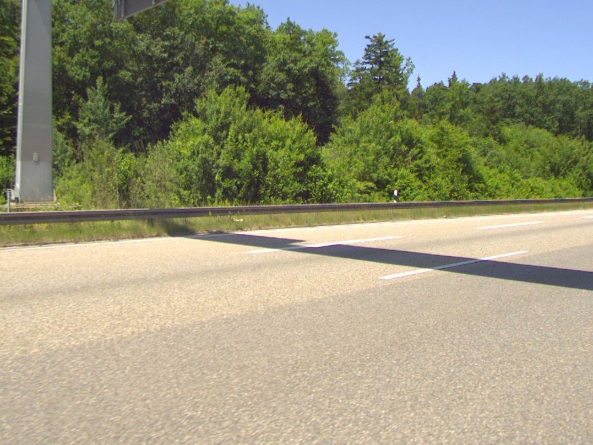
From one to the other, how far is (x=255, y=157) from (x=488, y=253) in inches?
543

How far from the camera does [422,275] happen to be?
945cm

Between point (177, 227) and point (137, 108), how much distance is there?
115 feet

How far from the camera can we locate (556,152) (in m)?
58.1

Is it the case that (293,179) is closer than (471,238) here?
No

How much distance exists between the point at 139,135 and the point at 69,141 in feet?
24.9

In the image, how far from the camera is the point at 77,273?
875 centimetres

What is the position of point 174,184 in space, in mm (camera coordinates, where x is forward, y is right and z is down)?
(24810, -5671, -1659)

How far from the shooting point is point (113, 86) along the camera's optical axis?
42.5 meters

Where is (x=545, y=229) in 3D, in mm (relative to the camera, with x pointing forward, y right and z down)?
(20064, 8361, 179)

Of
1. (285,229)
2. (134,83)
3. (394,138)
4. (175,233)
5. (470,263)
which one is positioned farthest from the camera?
(134,83)

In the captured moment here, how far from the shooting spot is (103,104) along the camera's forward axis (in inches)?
1577

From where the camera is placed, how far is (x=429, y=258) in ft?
38.6

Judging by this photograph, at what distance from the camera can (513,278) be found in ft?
30.9

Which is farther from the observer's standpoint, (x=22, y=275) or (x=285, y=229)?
(x=285, y=229)

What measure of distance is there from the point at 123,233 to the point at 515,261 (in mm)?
9807

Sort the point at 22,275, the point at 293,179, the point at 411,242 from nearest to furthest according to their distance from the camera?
1. the point at 22,275
2. the point at 411,242
3. the point at 293,179

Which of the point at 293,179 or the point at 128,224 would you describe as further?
the point at 293,179

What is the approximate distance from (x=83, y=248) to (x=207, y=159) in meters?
12.2

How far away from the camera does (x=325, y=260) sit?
1104cm

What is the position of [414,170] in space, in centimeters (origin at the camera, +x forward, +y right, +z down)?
(3526, 725, -315)

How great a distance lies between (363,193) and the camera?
31.0 meters

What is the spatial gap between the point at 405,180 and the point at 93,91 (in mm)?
24249
